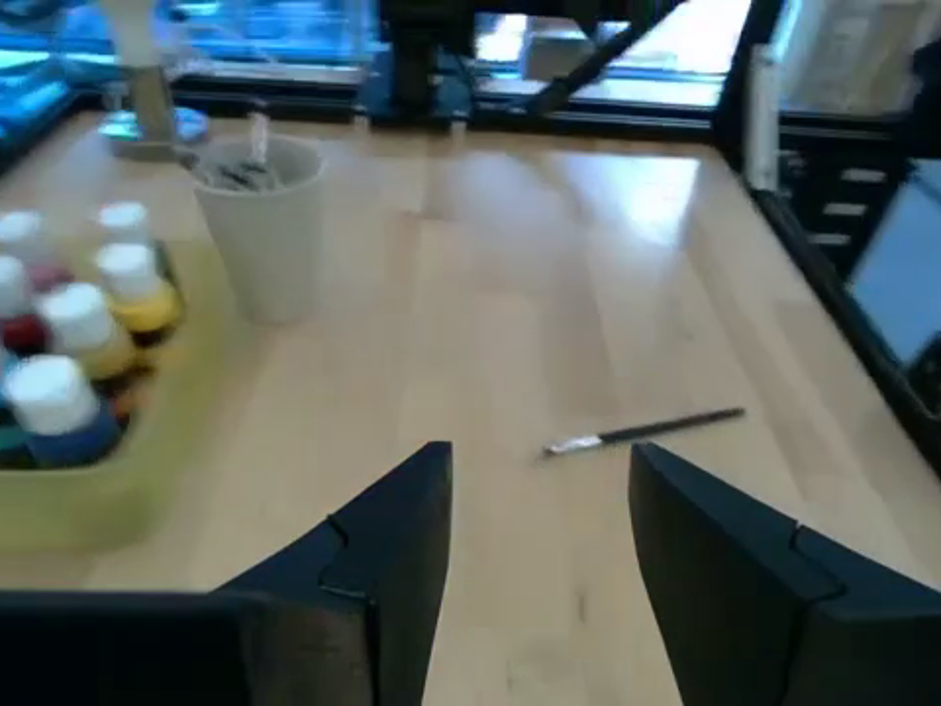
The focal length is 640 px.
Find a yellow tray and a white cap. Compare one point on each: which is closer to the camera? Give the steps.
Yellow tray: at (93, 506), depth ≈ 29.6 cm
White cap: at (49, 395), depth ≈ 25.6 cm
Depths: 25.6 < 29.6
Answer: white cap
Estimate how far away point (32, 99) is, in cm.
68.4
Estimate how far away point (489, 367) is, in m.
0.432
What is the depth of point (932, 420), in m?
0.402
